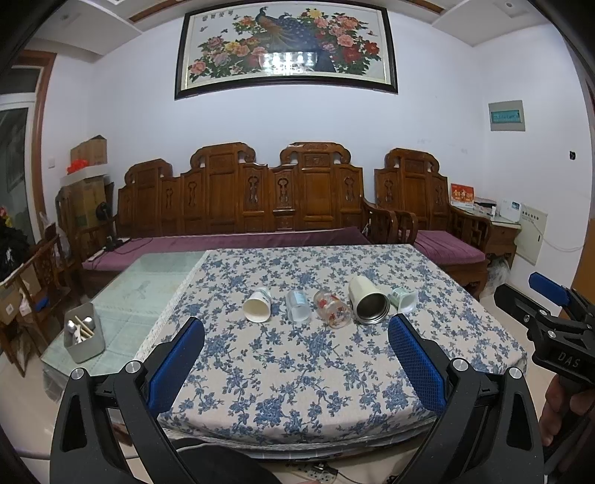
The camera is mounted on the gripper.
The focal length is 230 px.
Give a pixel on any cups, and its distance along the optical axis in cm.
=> (x=370, y=304), 56.2 cm
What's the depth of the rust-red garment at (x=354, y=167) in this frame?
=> I can't tell, because I don't see any rust-red garment.
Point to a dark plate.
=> I can't find the dark plate in this picture.
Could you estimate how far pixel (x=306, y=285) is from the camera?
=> 72.5 cm
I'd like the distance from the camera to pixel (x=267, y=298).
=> 58.0 cm
